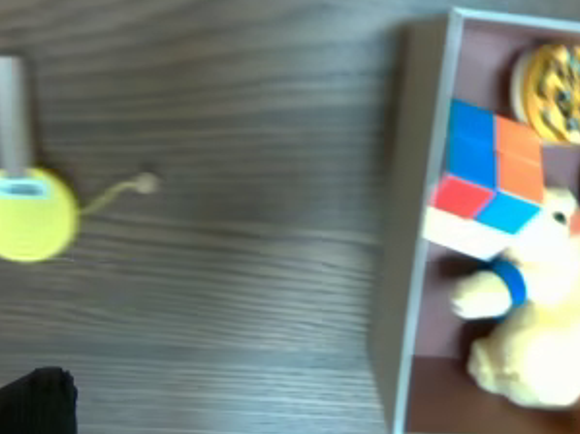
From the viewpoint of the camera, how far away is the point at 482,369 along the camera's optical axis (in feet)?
1.058

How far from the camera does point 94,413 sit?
37.1 centimetres

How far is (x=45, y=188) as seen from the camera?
0.327m

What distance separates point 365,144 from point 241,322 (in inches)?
4.69

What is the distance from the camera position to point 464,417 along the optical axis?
0.302 m

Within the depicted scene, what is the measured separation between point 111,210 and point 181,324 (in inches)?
2.83

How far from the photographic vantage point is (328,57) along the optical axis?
320 millimetres

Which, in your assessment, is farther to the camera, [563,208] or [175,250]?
[175,250]

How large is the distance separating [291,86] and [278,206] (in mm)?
64

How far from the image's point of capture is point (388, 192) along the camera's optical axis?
33.8 centimetres

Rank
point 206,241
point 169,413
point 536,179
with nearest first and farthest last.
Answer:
point 536,179 < point 206,241 < point 169,413

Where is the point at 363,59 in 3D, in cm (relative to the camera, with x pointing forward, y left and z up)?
(32.0, -3.8, 8.2)

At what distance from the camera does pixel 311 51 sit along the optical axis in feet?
1.048

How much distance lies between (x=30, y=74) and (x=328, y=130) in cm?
14.8

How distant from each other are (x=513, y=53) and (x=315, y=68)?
0.105m

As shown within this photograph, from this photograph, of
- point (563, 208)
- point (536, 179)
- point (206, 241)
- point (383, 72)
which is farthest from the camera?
point (206, 241)

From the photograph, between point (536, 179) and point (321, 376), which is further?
point (321, 376)

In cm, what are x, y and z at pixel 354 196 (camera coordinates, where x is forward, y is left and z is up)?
(33.9, -3.5, 1.1)

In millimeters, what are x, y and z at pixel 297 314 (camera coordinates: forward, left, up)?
(357, -6, -54)

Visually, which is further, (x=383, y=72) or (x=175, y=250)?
(x=175, y=250)

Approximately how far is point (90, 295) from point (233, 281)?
74mm

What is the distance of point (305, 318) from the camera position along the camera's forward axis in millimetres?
357

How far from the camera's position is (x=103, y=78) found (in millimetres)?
323
